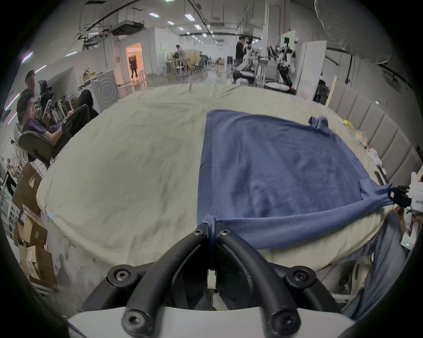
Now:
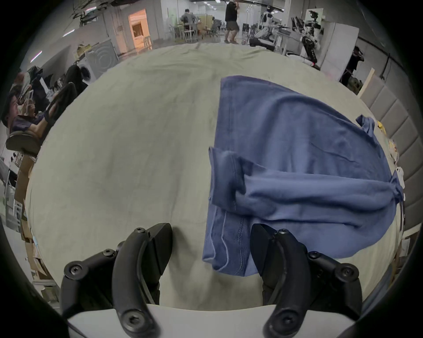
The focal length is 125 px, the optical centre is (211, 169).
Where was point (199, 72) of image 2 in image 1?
[193, 108]
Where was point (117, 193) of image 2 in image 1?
[159, 163]
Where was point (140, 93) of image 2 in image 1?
[159, 120]
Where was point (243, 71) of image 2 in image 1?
[220, 106]
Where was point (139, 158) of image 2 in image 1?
[171, 149]
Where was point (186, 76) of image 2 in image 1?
[186, 111]
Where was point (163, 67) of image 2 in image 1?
[169, 104]
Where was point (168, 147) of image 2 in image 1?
[185, 144]
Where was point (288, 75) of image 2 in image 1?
[252, 103]
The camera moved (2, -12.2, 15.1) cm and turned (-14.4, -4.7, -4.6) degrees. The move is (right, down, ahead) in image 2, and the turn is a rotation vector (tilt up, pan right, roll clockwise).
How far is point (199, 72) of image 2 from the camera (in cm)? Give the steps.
In image 1: (193, 108)
Lens distortion: too large to triangulate
Depth by eye ~ 25.0 cm
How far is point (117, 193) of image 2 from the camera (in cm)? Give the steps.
In image 1: (159, 163)
Lens distortion: too large to triangulate
Depth by eye ~ 12.3 cm
